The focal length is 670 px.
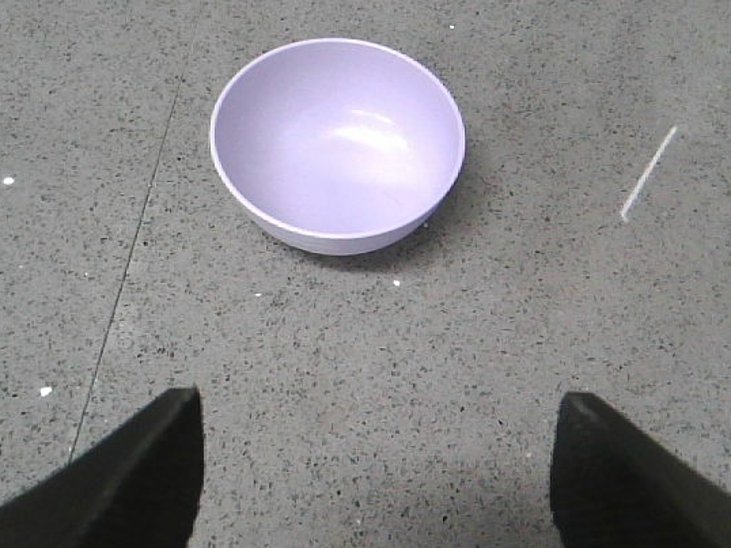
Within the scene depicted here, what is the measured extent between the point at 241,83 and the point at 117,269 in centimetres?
12.1

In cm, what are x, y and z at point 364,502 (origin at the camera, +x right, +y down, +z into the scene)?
(0.0, 10.8, 32.0)

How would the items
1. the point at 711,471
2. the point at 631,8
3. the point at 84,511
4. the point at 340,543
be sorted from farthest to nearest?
the point at 631,8
the point at 711,471
the point at 340,543
the point at 84,511

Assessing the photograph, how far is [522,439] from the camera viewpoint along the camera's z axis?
1.106 ft

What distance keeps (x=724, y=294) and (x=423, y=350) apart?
180 mm

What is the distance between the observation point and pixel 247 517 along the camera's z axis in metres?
0.314

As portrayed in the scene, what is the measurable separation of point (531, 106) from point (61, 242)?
0.300m

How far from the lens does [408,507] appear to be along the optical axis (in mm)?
319

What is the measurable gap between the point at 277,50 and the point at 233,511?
0.789ft

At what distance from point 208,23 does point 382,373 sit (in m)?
0.274

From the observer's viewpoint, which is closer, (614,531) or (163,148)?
(614,531)

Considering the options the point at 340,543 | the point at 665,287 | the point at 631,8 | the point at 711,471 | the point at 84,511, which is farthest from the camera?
the point at 631,8

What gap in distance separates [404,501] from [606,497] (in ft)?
0.781

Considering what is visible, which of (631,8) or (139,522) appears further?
(631,8)

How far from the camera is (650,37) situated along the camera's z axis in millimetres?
483

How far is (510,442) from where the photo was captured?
0.336m

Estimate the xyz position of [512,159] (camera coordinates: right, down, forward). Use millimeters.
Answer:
(93, -72, 421)

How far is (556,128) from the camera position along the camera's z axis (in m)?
0.436

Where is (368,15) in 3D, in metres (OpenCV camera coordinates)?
(0.003, -0.182, 0.475)

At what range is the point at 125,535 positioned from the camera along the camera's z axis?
0.280ft

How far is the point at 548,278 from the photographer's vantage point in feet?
1.255

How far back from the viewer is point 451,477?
32.7cm

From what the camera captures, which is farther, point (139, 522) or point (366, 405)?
point (366, 405)
